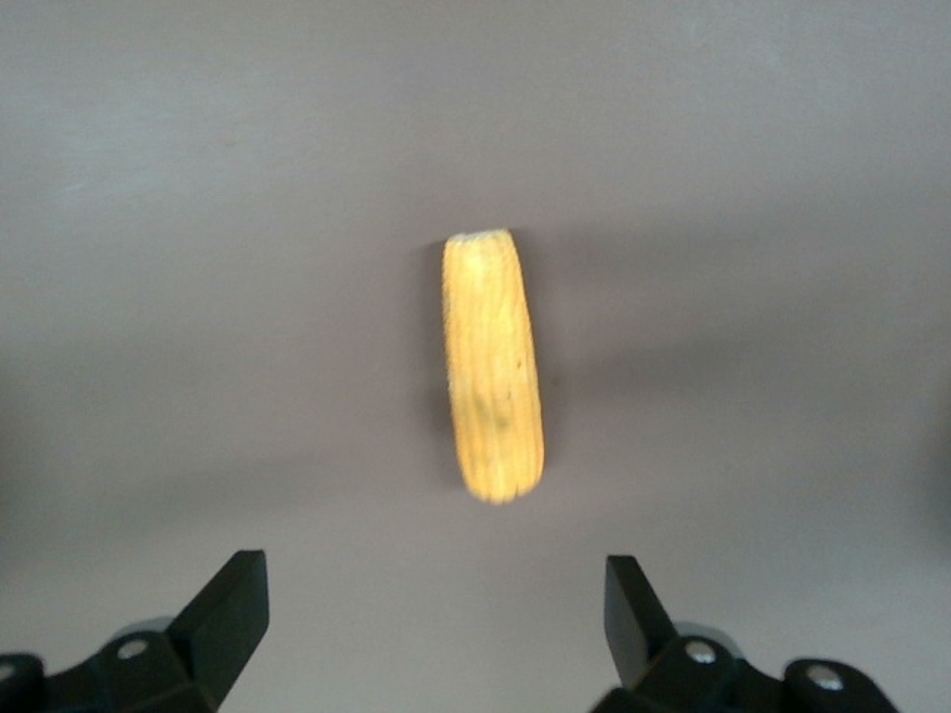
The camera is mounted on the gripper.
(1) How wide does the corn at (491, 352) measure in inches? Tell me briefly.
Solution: My estimate is 1.9 in.
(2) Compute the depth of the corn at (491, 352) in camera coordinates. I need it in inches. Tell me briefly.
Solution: The corn at (491, 352) sits about 12.0 in away.
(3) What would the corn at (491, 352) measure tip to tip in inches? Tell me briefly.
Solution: 6.0 in end to end.
